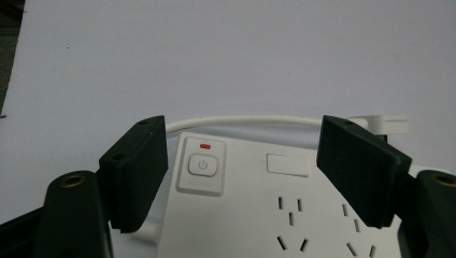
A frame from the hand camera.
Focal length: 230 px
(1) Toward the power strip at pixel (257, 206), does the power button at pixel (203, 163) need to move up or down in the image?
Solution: down
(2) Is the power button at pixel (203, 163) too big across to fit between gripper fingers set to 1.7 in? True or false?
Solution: False
